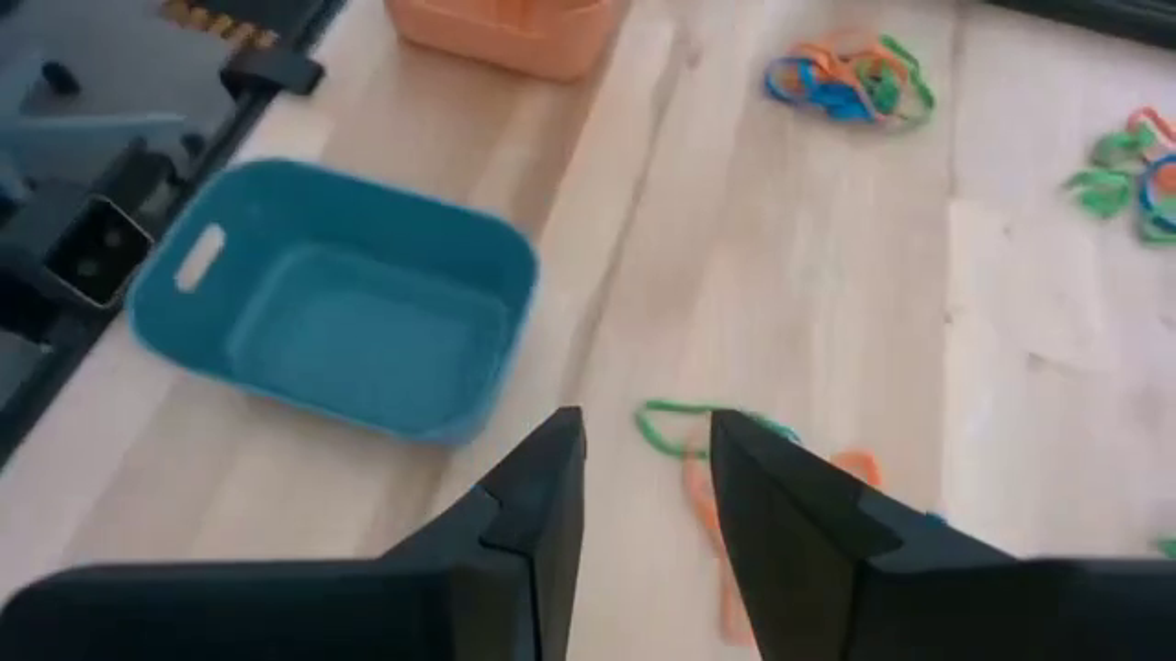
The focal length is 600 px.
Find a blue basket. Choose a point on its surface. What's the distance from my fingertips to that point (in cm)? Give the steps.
Where the fingertips would meet: pixel (647, 435), depth ≈ 10.9 cm
Blue basket: pixel (353, 305), depth ≈ 30.4 cm
Ahead = object depth - fingertip depth = 30.4 - 10.9 = 19.5 cm
Right of the fingertips ≈ -13.1 cm
Down from the fingertips ≈ -3.3 cm
Straight-line distance = √(ahead² + right² + down²) = √(19.5² + (-13.1)² + (-3.3)²) = 23.7 cm
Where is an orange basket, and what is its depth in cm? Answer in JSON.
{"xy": [541, 37], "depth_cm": 35.1}
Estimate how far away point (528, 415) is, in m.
0.29
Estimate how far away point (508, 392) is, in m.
0.29
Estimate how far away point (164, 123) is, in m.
1.27
